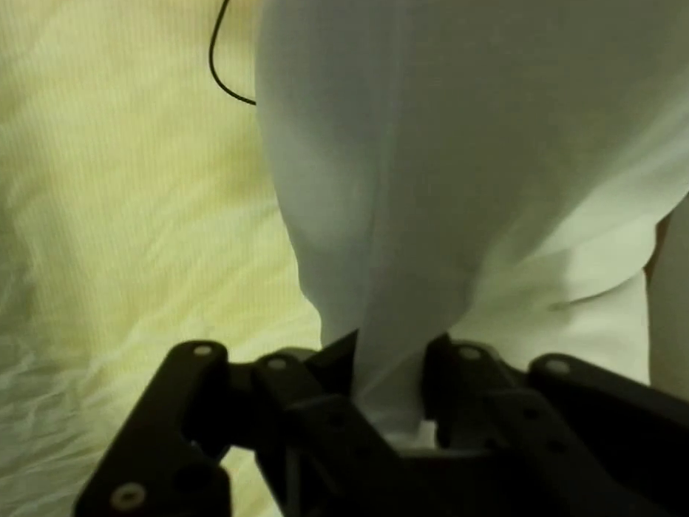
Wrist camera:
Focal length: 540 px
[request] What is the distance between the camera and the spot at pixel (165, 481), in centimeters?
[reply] 8.5
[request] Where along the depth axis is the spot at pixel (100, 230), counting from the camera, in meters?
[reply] 0.762
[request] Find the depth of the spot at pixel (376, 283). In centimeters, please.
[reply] 14.3
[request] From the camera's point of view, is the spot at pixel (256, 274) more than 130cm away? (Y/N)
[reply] N.
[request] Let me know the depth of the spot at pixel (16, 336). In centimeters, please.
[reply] 82.7
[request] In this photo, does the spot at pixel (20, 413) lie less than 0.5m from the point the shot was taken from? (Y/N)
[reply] N.
